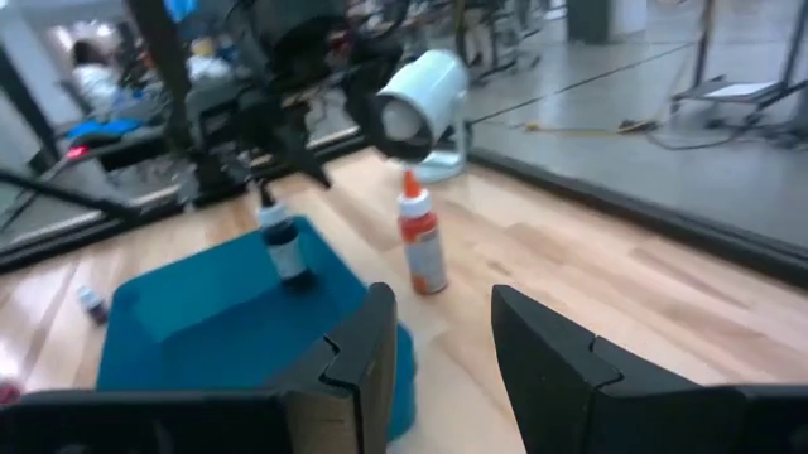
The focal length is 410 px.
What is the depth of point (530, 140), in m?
3.01
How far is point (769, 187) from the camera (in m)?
1.96
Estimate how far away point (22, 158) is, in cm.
360.7
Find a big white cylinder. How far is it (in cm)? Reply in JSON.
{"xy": [427, 83], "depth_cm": 55.4}
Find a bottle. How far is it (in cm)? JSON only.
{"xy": [419, 220], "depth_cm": 35.0}
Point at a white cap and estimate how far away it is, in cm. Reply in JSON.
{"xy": [273, 216], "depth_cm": 38.7}
